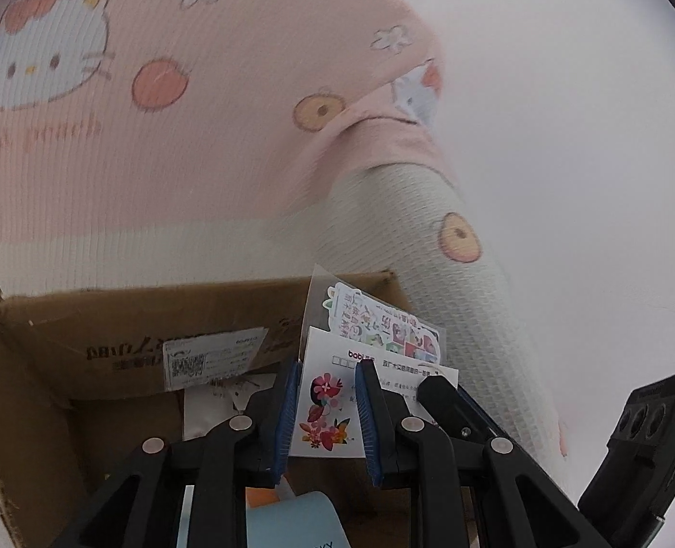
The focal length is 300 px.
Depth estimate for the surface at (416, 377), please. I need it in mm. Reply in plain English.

The camera sees the surface at (416, 377) at a depth of 148 millimetres.

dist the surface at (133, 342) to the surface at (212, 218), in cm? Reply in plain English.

The segment joining the surface at (133, 342) and the surface at (212, 218) has a length of 27.6 centimetres.

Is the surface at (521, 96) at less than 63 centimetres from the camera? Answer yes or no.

yes

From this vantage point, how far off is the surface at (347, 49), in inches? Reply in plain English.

From the lens, the surface at (347, 49) is about 12.1 inches away.

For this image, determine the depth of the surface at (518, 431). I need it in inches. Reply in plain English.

The depth of the surface at (518, 431) is 8.5 inches.

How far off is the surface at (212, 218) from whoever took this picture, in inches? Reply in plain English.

The distance between the lens and the surface at (212, 218) is 15.1 inches.

